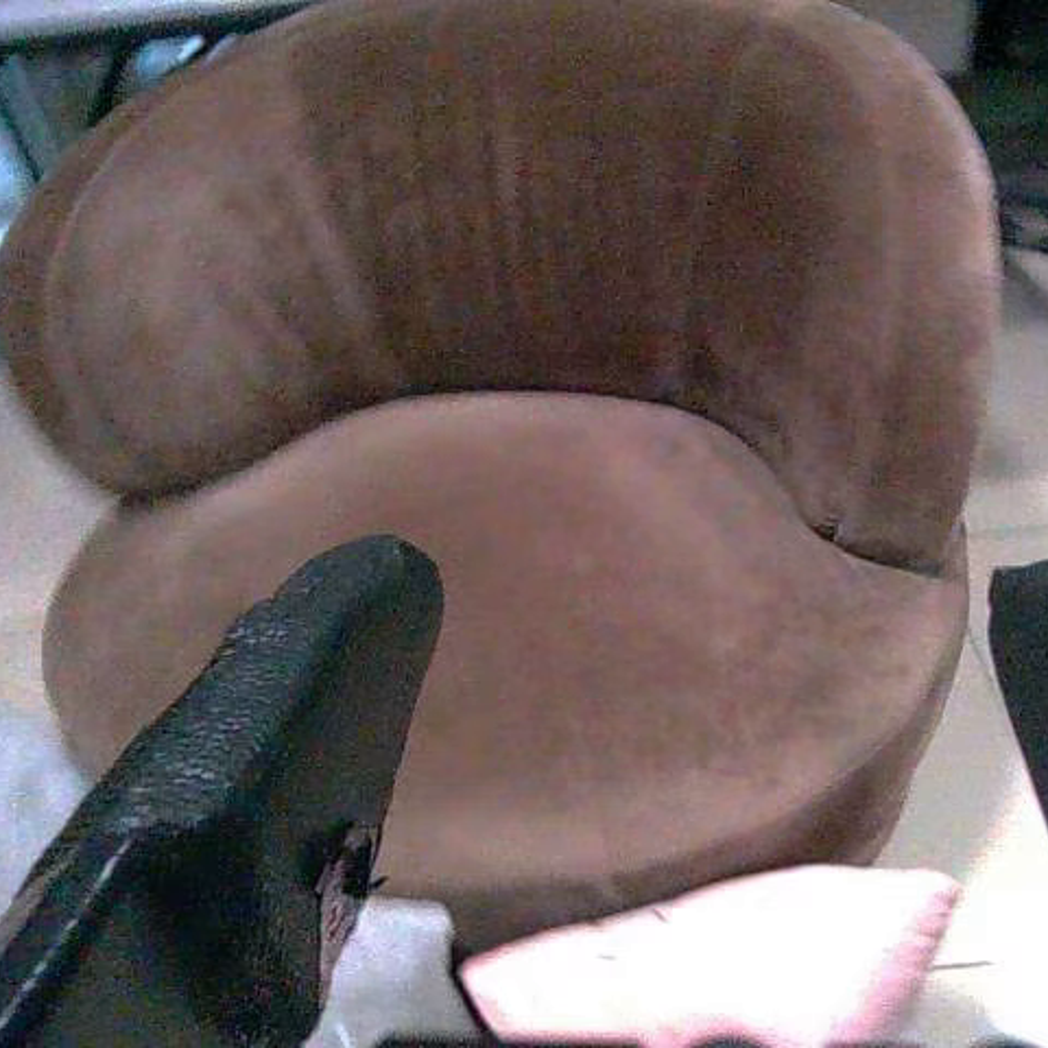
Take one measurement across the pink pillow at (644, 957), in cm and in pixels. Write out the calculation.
Actual span ≈ 25.3 cm
Edge pixels: (477, 957), (931, 957)
Span in the image = 931 - 477 = 454 px
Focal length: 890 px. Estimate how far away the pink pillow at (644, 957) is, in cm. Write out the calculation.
Distance from the camera = focal length × actual span / span in the image = 890 × 25.3 / 454 = 49.6 cm
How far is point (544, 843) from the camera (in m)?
0.533
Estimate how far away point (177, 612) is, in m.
0.680
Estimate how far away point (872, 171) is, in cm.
60.7
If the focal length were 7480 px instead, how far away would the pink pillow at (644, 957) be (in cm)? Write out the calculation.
Distance from the camera = focal length × actual span / span in the image = 7480 × 25.3 / 454 = 416.8 cm
